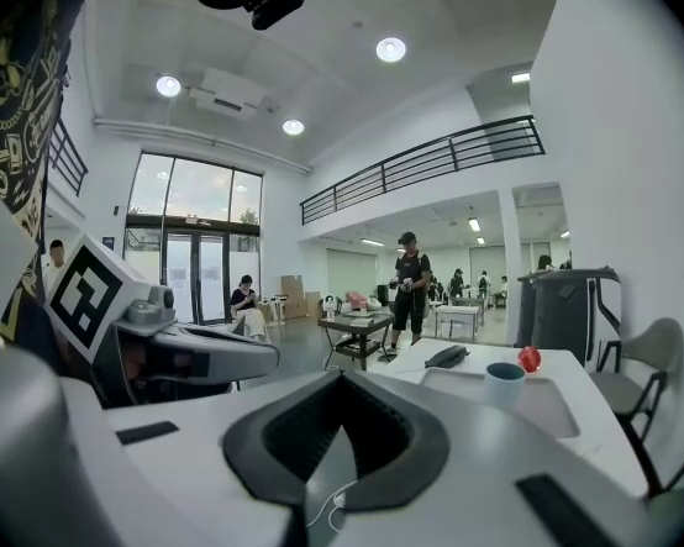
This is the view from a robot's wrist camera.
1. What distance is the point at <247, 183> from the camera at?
About 496.8 cm from the camera.
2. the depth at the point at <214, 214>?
I'd estimate 431.5 cm.
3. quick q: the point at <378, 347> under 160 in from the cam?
Yes
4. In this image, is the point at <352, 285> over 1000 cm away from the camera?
No
